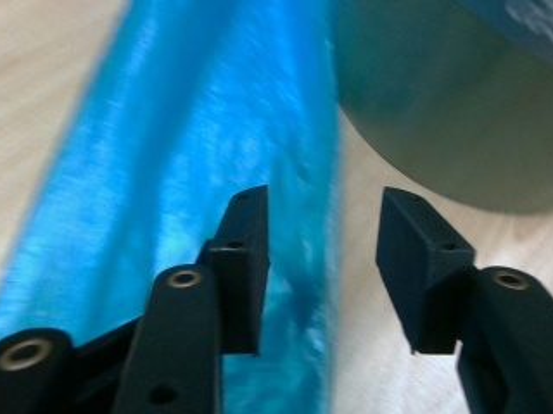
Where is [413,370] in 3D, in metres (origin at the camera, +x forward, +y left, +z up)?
(0.135, -0.050, -0.060)

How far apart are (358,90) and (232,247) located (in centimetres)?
11.4

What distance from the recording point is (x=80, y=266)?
0.475 feet

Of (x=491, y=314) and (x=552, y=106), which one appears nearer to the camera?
(x=491, y=314)

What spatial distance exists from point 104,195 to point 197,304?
0.111 meters

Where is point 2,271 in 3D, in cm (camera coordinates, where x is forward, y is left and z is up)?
(14.3, 10.2, -2.4)

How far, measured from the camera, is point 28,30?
0.196 m

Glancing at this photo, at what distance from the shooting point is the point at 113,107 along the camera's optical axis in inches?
6.93

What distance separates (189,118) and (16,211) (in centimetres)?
8.0

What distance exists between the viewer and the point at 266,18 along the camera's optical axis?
20.0cm

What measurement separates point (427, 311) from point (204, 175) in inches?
4.45

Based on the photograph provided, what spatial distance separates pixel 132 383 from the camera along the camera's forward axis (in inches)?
1.98

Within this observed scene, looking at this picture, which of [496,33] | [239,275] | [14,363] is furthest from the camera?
[496,33]

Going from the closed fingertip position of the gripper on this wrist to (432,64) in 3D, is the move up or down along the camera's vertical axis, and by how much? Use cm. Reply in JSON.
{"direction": "up", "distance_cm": 5.5}

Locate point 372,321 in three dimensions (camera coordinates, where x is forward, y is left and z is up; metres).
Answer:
(0.141, -0.037, -0.044)

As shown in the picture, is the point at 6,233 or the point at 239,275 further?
the point at 6,233

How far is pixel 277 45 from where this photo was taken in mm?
194

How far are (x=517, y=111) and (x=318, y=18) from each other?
0.112 m

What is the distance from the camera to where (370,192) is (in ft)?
0.543

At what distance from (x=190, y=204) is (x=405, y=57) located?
10.0 centimetres

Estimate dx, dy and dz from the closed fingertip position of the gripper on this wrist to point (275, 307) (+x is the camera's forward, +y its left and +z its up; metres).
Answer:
(0.029, 0.014, -0.031)

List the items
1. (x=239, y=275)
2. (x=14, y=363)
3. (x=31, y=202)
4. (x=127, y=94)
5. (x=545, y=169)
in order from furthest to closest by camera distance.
(x=127, y=94) → (x=31, y=202) → (x=545, y=169) → (x=239, y=275) → (x=14, y=363)

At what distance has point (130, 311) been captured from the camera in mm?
139

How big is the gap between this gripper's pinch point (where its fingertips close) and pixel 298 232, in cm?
4.2

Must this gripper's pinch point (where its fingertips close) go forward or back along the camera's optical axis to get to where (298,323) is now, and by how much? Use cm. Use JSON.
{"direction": "forward", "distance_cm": 2.7}

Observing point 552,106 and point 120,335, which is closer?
point 120,335

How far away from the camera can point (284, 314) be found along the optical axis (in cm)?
14.1
